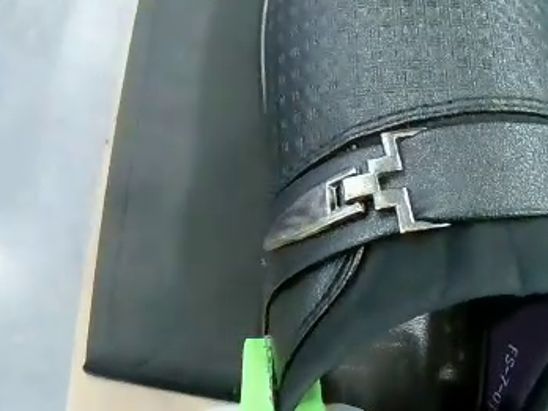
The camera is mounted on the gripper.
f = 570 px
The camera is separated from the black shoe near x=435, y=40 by 10.6 centimeters.
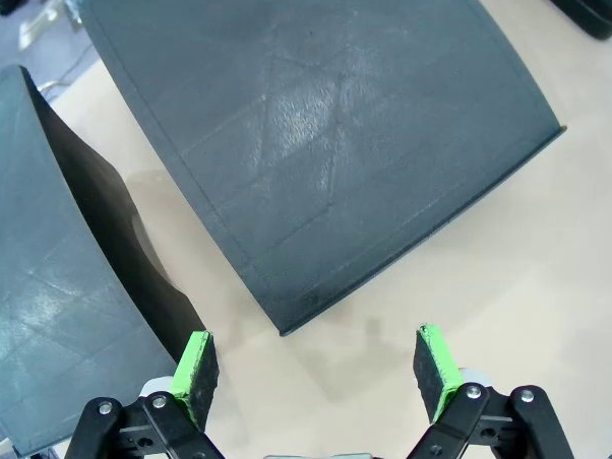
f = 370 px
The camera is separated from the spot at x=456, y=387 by 9.5 centimeters.
